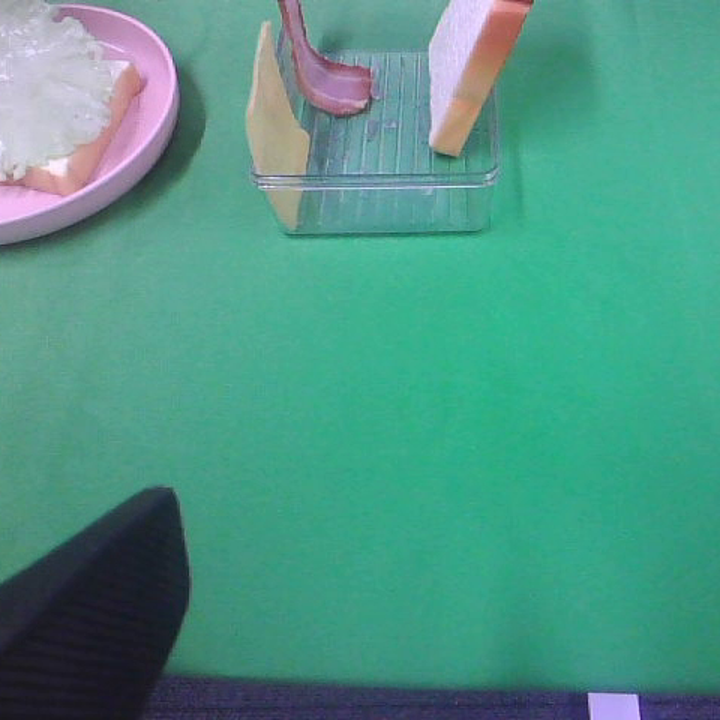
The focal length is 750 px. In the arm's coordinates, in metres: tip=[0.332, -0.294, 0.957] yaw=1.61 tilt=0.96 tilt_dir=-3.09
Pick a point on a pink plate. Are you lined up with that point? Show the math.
Pink plate: pixel (12, 213)
Spot straight below the gripper: (453, 717)
Offset right in the picture ≈ -0.256 m
Offset up in the picture ≈ 0.262 m
Picture right, in the arm's axes = (cos(yaw), sin(yaw)) = (cos(1.61), sin(1.61)) = (-0.039, 0.999)
Picture up, in the arm's axes = (-sin(yaw), cos(yaw)) = (-0.999, -0.039)
Move = offset right × picture right + offset up × picture up = -0.256 × (-0.039, 0.999) + 0.262 × (-0.999, -0.039) = (-0.252, -0.266) m
New position = tip + move = (0.332, -0.294) + (-0.252, -0.266) = (0.080, -0.560) m
Length of the move = √((-0.252)² + (-0.266)²) = 0.366 m
Lined up (within 0.02 m)? 0.366 ≥ 0.02, so no
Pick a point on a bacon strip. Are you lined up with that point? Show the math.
Bacon strip: pixel (332, 86)
Spot straight below the gripper: (453, 717)
Offset right in the picture ≈ -0.081 m
Offset up in the picture ≈ 0.376 m
Picture right, in the arm's axes = (cos(yaw), sin(yaw)) = (cos(1.61), sin(1.61)) = (-0.039, 0.999)
Picture up, in the arm's axes = (-sin(yaw), cos(yaw)) = (-0.999, -0.039)
Move = offset right × picture right + offset up × picture up = -0.081 × (-0.039, 0.999) + 0.376 × (-0.999, -0.039) = (-0.372, -0.096) m
New position = tip + move = (0.332, -0.294) + (-0.372, -0.096) = (-0.040, -0.390) m
Length of the move = √((-0.372)² + (-0.096)²) = 0.384 m
Lined up (within 0.02 m)? 0.384 ≥ 0.02, so no
